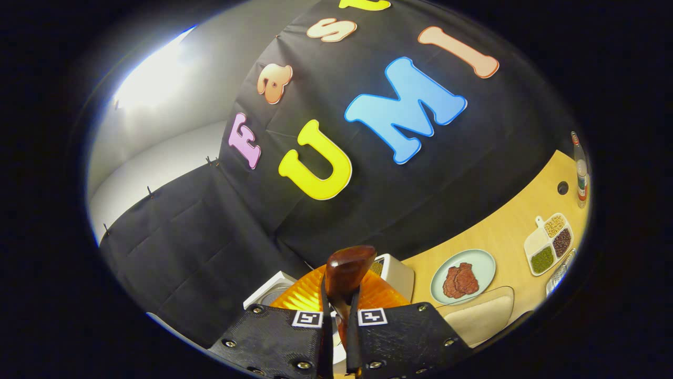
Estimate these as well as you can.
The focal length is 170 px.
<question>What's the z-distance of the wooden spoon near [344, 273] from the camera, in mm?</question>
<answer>83 mm</answer>
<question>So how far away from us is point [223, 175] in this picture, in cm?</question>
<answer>87.7 cm</answer>
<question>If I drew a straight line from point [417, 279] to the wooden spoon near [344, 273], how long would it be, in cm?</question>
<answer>56.1 cm</answer>
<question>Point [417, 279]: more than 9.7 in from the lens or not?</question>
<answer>yes</answer>
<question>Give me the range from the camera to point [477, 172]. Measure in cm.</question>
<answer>40.3 cm</answer>
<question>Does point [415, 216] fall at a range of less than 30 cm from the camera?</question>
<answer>no</answer>
